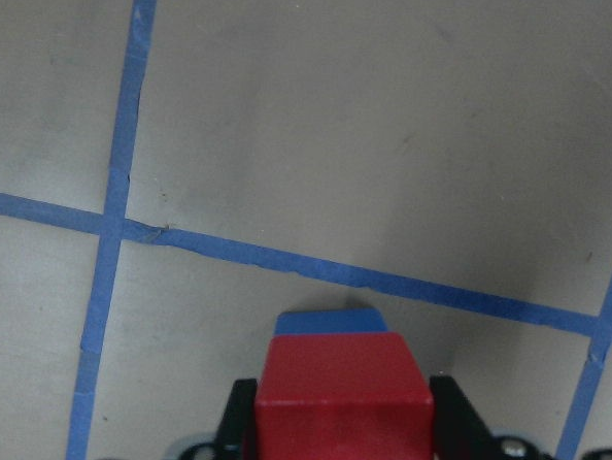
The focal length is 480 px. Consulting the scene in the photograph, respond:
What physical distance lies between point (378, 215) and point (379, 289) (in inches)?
1.37

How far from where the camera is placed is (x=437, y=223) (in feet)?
0.720

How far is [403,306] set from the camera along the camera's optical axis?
0.739 feet

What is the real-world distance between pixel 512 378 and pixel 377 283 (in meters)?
0.081

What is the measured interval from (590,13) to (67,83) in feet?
0.757

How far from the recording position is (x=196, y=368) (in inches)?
9.08

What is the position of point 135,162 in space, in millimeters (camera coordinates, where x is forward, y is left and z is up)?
(217, 77, 30)

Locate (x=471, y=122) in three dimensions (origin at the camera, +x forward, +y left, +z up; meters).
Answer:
(0.213, -0.074, 0.048)

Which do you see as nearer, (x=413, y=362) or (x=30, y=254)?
(x=413, y=362)

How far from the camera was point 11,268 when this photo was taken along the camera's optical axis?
0.224 metres

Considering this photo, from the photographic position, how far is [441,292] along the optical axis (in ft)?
0.735

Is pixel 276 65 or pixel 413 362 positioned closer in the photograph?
pixel 413 362

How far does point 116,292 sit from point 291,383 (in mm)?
118

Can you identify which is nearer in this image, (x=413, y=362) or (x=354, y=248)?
(x=413, y=362)

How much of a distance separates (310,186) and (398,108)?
5.2 cm

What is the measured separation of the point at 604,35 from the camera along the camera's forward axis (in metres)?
0.207

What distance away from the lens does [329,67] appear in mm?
210

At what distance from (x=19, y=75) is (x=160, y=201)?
0.270 feet

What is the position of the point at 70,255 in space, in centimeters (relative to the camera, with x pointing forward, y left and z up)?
(22.3, 10.9, -1.2)

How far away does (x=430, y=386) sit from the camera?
15.0 cm

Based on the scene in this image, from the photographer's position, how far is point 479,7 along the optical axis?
0.676ft
